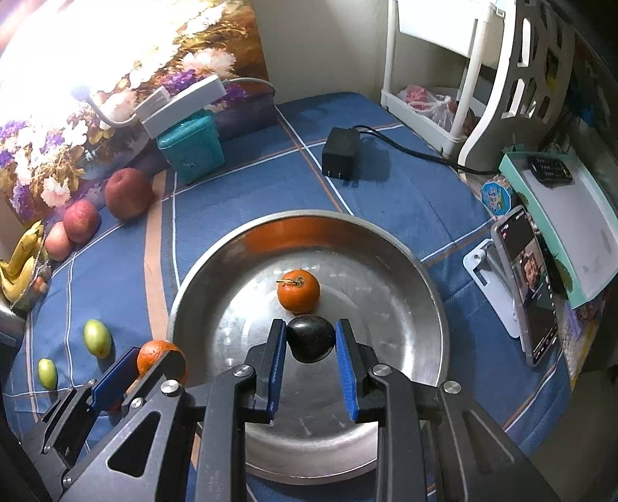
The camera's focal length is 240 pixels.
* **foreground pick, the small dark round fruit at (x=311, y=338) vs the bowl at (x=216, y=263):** The small dark round fruit.
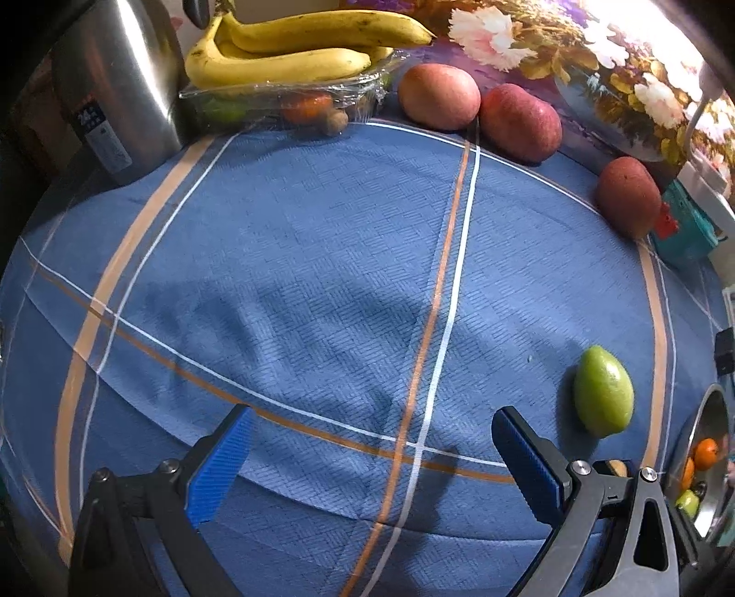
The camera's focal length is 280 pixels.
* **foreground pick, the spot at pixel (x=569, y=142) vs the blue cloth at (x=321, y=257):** The blue cloth at (x=321, y=257).
